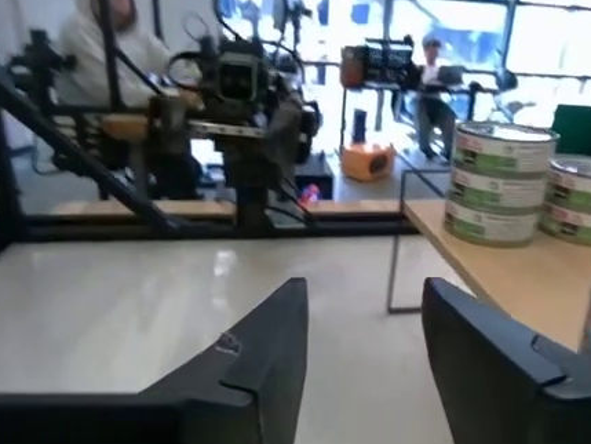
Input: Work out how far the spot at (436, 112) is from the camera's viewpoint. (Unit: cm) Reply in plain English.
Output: The estimated depth of the spot at (436, 112) from the camera is 419.8 cm.
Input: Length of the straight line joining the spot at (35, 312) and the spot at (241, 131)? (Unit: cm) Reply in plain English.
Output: The distance separating the spot at (35, 312) and the spot at (241, 131) is roughly 31.5 cm.
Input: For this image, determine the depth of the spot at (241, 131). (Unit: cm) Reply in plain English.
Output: From the lens, the spot at (241, 131) is about 52.2 cm away.
